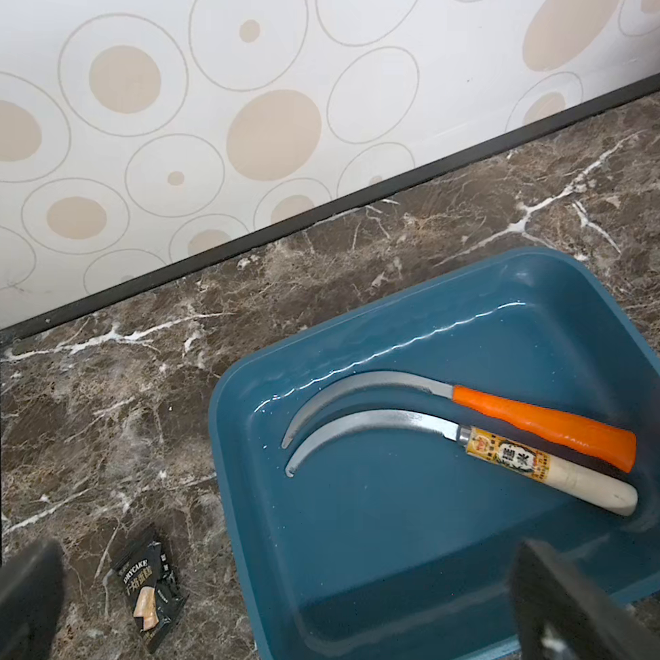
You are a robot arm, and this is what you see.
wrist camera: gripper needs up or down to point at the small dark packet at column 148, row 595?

Down

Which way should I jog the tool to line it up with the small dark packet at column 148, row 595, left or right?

Left

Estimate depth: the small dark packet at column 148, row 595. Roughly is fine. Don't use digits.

Thirty-nine centimetres

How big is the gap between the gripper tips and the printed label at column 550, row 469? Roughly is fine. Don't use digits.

Thirty-six centimetres

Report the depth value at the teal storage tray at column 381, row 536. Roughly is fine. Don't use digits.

Thirty-nine centimetres

